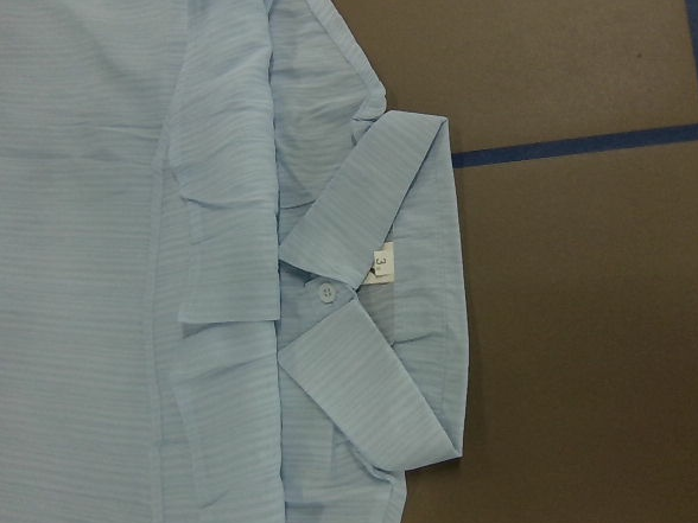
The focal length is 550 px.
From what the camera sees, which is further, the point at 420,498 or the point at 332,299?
the point at 332,299

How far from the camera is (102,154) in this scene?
0.408 metres

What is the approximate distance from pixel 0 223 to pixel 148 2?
0.203m

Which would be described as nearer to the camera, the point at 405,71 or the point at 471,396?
the point at 471,396

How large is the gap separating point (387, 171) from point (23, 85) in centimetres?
31.3

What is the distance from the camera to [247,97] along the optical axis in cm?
38.2

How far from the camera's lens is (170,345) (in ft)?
1.188

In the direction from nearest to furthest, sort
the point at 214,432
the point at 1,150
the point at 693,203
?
the point at 693,203 → the point at 214,432 → the point at 1,150

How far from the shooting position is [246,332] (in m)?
0.348

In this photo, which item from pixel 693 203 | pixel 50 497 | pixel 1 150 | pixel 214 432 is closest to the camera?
pixel 693 203

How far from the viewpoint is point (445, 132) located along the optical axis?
339mm

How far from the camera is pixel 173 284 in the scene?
0.370 meters

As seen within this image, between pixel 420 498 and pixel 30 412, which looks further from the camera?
pixel 30 412

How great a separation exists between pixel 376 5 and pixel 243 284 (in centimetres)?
20.7

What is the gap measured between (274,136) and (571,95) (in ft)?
0.625

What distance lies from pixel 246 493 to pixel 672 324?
0.258 meters

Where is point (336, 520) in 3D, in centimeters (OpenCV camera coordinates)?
(-0.7, 14.7, 31.2)

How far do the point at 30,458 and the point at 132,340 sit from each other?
10.6 cm

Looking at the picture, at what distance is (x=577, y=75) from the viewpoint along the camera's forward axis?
32.7 centimetres

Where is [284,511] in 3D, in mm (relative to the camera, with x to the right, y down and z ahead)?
(-38, 146, 321)

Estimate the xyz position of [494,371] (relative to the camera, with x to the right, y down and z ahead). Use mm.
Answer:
(81, 62, 306)

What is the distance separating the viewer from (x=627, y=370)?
288mm

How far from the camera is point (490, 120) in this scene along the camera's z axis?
1.098 ft
